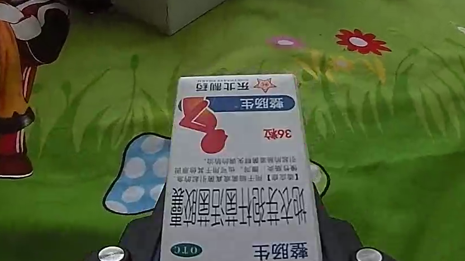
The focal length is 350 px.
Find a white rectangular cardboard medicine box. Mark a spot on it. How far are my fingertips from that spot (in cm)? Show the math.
Where the fingertips would meet: pixel (237, 189), depth ≈ 13.1 cm
White rectangular cardboard medicine box: pixel (240, 171), depth ≈ 9.1 cm
Forward = object depth - fingertip depth = 9.1 - 13.1 = -4.0 cm
Right of the fingertips ≈ 0.1 cm
Down from the fingertips ≈ -1.6 cm
Total distance = sqrt(forward^2 + right^2 + down^2) = sqrt((-4.0)^2 + 0.1^2 + (-1.6)^2) = 4.3 cm
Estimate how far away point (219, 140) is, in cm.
9.7
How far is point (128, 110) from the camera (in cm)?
18.5
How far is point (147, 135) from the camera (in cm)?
17.3
